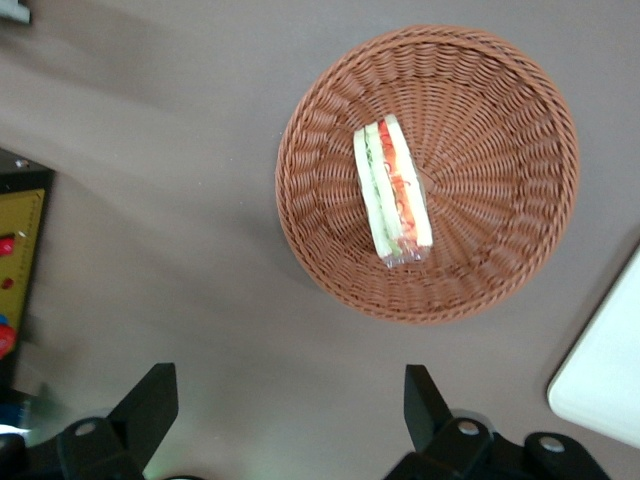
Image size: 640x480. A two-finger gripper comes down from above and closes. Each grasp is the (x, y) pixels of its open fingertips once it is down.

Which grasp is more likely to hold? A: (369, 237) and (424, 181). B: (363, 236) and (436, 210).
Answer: B

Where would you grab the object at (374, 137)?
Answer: [[358, 217], [435, 202]]

